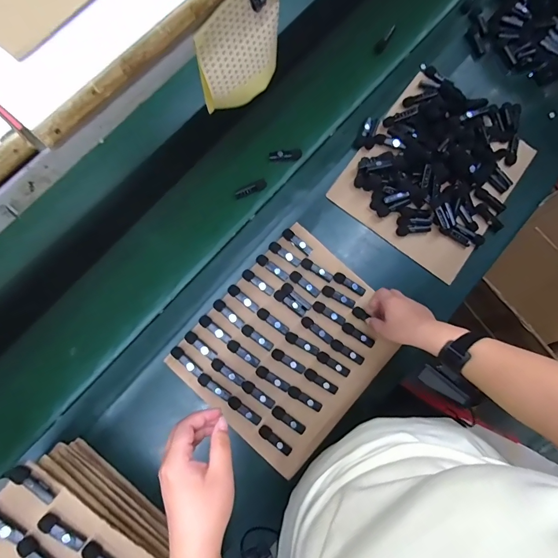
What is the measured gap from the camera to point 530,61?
745 mm

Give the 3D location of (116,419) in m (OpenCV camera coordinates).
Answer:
(-0.281, 0.242, 0.600)

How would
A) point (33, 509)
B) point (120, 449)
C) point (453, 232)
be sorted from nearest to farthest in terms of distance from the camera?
1. point (33, 509)
2. point (120, 449)
3. point (453, 232)

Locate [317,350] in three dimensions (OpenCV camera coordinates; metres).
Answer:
(0.068, 0.128, 0.623)

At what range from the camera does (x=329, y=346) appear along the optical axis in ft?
2.051

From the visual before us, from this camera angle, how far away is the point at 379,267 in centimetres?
67.2

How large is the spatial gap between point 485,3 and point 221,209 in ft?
2.449

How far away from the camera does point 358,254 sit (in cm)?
67.4

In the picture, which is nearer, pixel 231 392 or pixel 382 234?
pixel 231 392

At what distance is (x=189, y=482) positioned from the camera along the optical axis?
31.6 centimetres

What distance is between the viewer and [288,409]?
60.4cm

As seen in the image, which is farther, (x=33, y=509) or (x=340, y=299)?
(x=340, y=299)

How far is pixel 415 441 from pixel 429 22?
2.805 ft

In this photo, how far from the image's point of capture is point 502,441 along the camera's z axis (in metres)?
0.766

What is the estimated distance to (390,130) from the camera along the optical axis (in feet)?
2.245

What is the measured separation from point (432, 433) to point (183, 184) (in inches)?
26.33

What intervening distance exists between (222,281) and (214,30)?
419 mm

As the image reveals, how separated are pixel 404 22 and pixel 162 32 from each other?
752mm

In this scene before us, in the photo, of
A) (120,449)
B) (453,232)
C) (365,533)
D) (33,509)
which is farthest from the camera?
(453,232)

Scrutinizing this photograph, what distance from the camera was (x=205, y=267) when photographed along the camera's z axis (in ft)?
2.126

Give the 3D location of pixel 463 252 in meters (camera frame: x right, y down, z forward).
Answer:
(0.355, -0.050, 0.668)

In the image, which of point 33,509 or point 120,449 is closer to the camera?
point 33,509

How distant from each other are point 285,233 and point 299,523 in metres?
0.444
